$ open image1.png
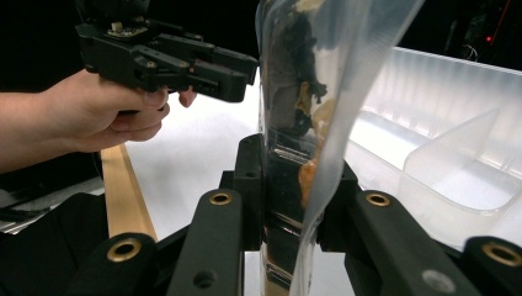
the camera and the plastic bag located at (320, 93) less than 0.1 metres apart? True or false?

true

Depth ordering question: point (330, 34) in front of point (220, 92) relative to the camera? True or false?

true

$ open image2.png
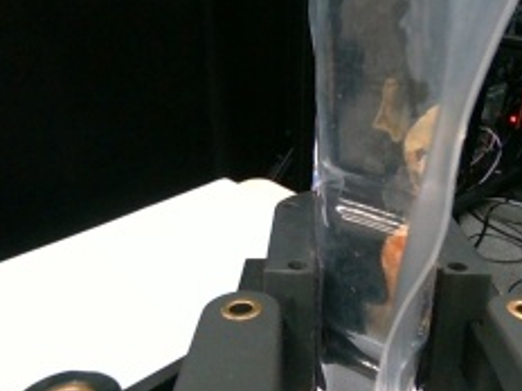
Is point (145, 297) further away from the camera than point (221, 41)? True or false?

false

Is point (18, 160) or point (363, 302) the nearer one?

Point (363, 302) is closer to the camera.

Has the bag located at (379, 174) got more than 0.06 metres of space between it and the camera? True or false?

true

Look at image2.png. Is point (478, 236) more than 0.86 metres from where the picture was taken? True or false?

true

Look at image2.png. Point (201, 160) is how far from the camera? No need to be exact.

Somewhere near 1.46 metres.

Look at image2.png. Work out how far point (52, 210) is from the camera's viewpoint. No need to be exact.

Looks like 1.24 metres.

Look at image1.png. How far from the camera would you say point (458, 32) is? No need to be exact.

Estimated at 1.56 metres.

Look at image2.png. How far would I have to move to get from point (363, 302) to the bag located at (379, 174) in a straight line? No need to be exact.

About 0.02 metres.

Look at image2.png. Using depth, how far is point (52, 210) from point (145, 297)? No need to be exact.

It comes to 0.91 metres.

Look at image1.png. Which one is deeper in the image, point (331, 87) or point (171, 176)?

That's point (171, 176).

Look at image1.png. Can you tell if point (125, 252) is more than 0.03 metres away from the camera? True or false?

true

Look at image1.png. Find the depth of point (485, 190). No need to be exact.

I'd say 0.25 metres.

